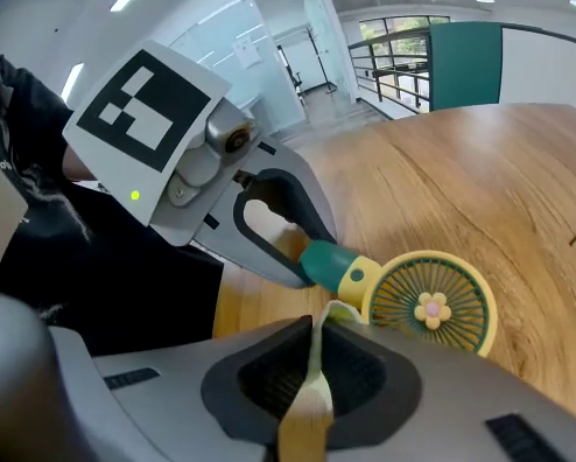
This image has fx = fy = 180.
Report the depth value at the spot at pixel 379,151. Roughly is fine. Don't use digits.
twenty-three centimetres
need distance the spot at pixel 183,244 to the spot at pixel 238,100
Roughly is fine. Don't use digits.
three hundred fifty-one centimetres
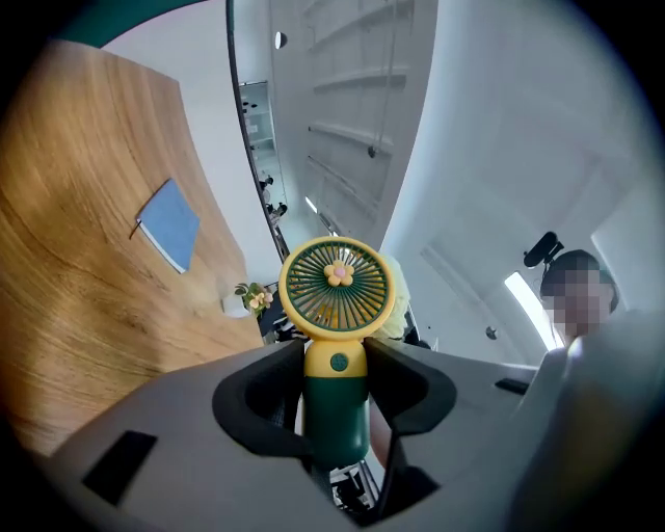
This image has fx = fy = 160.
Report the depth value at the spot at pixel 474,218. Roughly is fine. Don't use digits.
one hundred eighty-nine centimetres
need distance the spot at pixel 344,166 to the spot at pixel 474,218
Roughly is fine. Don't use digits.
three hundred thirty-one centimetres
